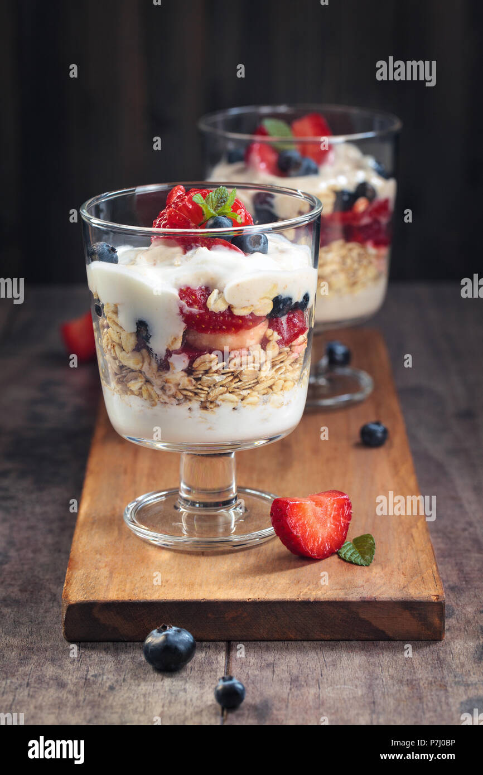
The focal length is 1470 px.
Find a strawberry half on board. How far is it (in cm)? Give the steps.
Pixel: (312, 523)
Edge pixels: (273, 526), (350, 518)
Size in the image = sqrt((350 - 273)^2 + (526 - 518)^2) = 77 px
True size: about 3.0 cm
Depth = focal length * true size / size in the image = 1470 * 3.0 / 77 = 57.3 cm
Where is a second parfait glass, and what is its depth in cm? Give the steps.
Pixel: (202, 347)
Edge pixels: (198, 185), (208, 548)
Size in the image = sqrt((208 - 198)^2 + (548 - 185)^2) = 363 px
True size: about 13.6 cm
Depth = focal length * true size / size in the image = 1470 * 13.6 / 363 = 55.1 cm
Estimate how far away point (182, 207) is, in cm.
56.1
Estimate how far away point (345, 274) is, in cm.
73.1
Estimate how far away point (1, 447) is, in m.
0.713
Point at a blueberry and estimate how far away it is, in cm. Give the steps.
Pixel: (169, 648)
Edge pixels: (143, 651), (195, 644)
Size in the image = sqrt((195 - 143)^2 + (651 - 644)^2) = 52 px
True size: about 1.9 cm
Depth = focal length * true size / size in the image = 1470 * 1.9 / 52 = 53.7 cm
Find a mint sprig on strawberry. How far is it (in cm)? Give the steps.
Pixel: (218, 204)
Edge pixels: (193, 200), (238, 213)
Size in the image = sqrt((238 - 193)^2 + (213 - 200)^2) = 47 px
True size: about 1.8 cm
Depth = focal length * true size / size in the image = 1470 * 1.8 / 47 = 56.3 cm
